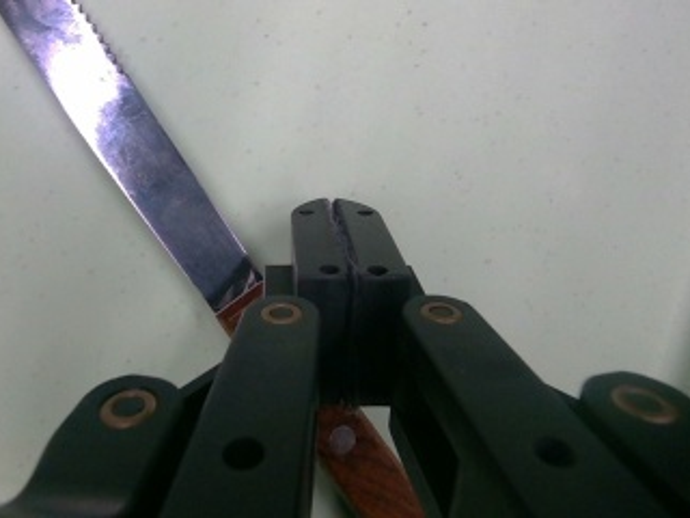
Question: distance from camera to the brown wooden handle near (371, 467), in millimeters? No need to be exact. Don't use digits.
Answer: ninety-five millimetres

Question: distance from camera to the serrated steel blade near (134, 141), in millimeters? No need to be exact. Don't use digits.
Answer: ninety-eight millimetres

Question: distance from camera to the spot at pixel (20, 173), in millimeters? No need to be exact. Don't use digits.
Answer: ninety-two millimetres

